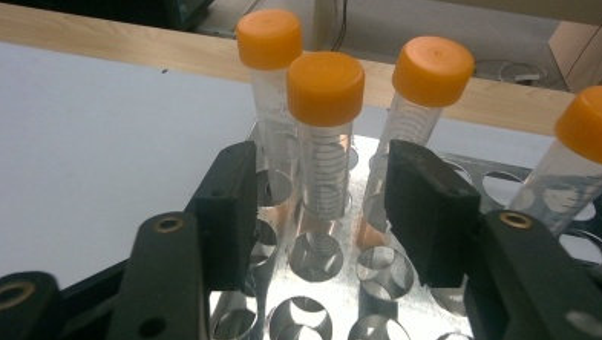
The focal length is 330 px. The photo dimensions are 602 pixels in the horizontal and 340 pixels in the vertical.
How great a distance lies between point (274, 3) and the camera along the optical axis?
1.93 meters

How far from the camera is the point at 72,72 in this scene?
0.29 metres

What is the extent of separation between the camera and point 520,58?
1.65 meters

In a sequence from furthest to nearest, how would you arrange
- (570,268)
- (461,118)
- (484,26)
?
(484,26) > (461,118) > (570,268)

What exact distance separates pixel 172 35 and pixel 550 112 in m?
0.40

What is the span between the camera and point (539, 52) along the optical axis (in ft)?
5.55

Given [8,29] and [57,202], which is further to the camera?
[8,29]

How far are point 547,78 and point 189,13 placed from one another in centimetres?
168.2

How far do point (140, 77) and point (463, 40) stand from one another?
1854mm

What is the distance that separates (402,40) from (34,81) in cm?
170.6

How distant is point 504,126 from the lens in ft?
0.97

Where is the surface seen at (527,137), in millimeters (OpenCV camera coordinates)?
(181, -26, 265)

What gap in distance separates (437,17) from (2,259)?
2.16m

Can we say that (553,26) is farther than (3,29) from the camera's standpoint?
Yes

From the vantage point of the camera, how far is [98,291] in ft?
0.20

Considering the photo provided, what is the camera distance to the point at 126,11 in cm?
128.3

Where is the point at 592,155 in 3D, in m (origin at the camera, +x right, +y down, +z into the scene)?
(0.072, -0.004, 0.082)

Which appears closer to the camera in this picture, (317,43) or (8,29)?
(8,29)

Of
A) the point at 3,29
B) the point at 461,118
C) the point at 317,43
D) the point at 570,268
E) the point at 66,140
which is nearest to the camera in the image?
the point at 570,268

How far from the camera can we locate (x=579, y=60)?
4.706 feet

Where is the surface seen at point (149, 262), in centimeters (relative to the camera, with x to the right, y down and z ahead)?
(-2.8, 1.7, 6.1)

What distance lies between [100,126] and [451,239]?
0.857 feet

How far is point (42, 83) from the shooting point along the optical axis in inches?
11.08
